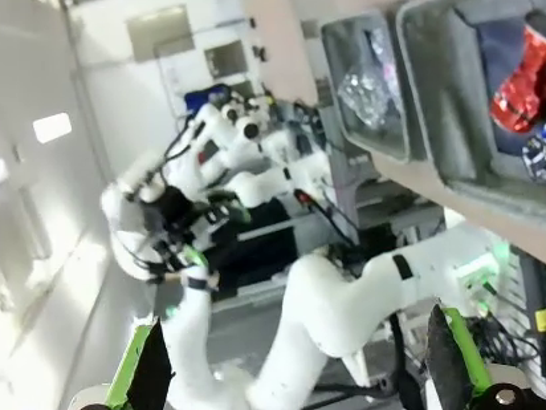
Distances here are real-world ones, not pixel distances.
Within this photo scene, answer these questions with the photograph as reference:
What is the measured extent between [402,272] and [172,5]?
5.628 m

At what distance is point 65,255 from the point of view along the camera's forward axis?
363.5cm

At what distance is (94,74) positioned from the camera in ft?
18.316

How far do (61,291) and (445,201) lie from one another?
3.209 metres

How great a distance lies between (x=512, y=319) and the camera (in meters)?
0.823

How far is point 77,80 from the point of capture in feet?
17.740

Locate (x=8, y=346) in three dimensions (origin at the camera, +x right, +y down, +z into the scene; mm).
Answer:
(-1456, 787, 2326)

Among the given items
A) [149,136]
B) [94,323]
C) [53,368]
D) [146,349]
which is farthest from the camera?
[149,136]

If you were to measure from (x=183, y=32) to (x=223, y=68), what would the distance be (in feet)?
2.242

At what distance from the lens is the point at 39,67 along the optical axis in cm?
414.6

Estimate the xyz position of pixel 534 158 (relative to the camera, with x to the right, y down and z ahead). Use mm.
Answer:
(245, -43, 409)

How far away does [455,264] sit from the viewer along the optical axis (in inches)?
34.54

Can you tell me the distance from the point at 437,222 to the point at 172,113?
4.413 meters

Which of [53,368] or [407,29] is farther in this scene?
[53,368]

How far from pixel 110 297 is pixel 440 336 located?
4.495m

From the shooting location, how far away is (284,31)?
1.899 m

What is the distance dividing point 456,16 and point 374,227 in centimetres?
159.8

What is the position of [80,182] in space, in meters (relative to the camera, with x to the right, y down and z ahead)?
(-1.904, -0.219, 4.536)

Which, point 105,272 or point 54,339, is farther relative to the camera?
point 105,272

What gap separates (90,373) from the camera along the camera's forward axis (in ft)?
10.712

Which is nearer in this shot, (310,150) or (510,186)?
(510,186)

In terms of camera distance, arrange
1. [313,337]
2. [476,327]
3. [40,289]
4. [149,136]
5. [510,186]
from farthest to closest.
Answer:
[149,136] > [40,289] > [476,327] > [313,337] > [510,186]

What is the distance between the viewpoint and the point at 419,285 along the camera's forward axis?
87.9cm
